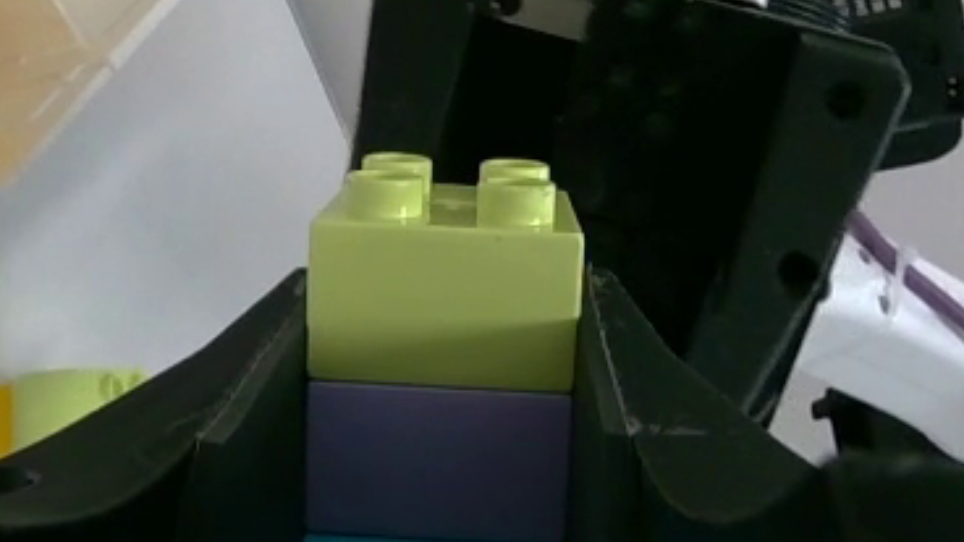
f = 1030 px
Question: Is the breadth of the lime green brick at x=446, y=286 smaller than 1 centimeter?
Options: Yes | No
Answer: No

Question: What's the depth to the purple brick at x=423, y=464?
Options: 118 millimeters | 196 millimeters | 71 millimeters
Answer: 118 millimeters

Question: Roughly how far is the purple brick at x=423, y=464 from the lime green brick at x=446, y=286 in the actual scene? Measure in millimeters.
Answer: 21 millimeters

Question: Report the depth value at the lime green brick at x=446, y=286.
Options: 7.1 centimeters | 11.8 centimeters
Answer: 11.8 centimeters

